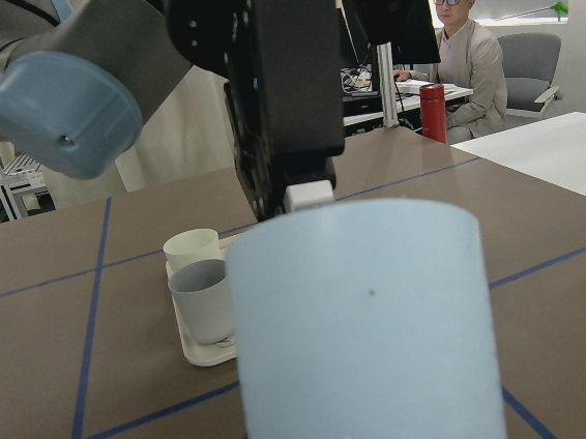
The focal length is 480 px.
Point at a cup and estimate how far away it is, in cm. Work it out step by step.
Position in the image: (210, 327)
Endpoints: (194, 262), (210, 343)
Apparent size = sqrt((210 - 194)**2 + (343 - 262)**2) = 83 px
Physical size ~ 10.1 cm
Depth = focal length * physical size / apparent size = 480 * 10.1 / 83 = 58.4 cm
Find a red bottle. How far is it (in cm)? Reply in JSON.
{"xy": [433, 105], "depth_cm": 124.9}
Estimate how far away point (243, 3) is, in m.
0.175
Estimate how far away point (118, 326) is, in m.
0.658
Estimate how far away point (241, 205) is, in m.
1.010
